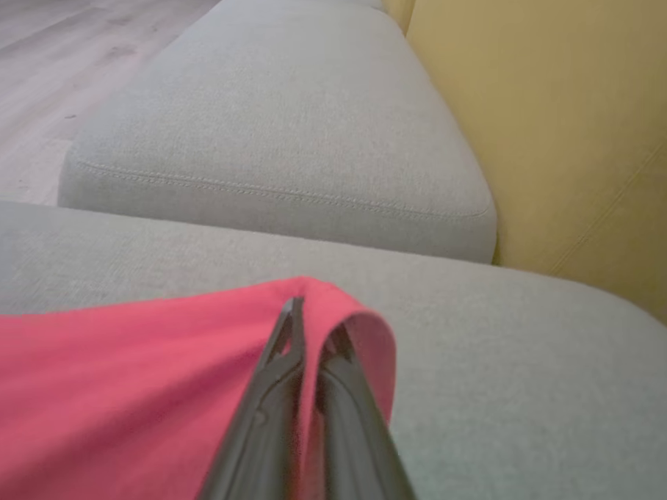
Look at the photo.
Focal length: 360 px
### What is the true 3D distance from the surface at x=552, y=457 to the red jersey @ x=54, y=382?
24.8 centimeters

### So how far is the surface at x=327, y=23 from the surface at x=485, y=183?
63.8 centimeters

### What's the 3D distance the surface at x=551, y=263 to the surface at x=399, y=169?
21.0 centimeters

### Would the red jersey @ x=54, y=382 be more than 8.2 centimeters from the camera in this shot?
Yes

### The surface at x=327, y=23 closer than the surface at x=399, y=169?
No

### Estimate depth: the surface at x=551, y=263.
44.1 centimeters

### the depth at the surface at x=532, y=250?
45.9 centimeters

